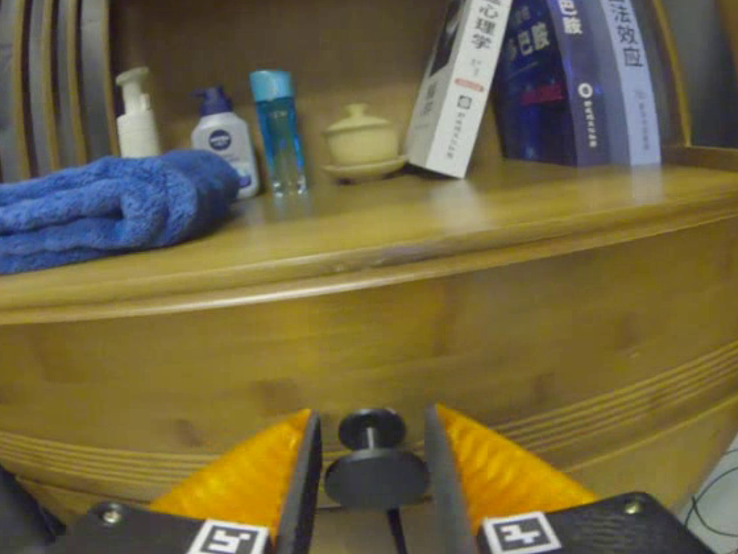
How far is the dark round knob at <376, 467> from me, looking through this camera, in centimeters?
12.9 centimeters.
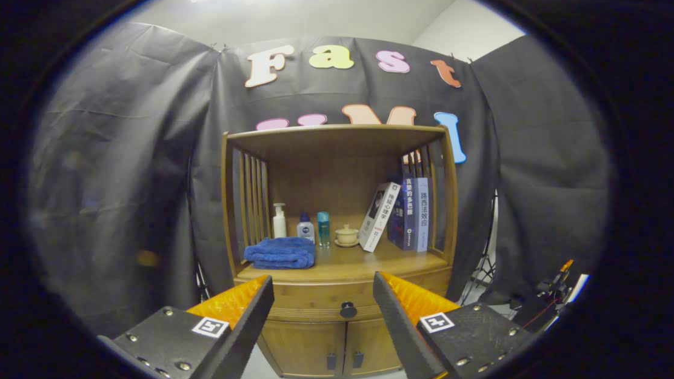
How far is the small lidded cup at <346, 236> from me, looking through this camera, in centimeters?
64.9 centimeters.
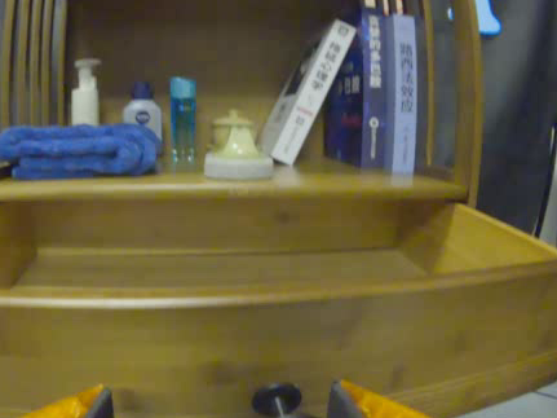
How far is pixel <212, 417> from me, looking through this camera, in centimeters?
16.3 centimeters.
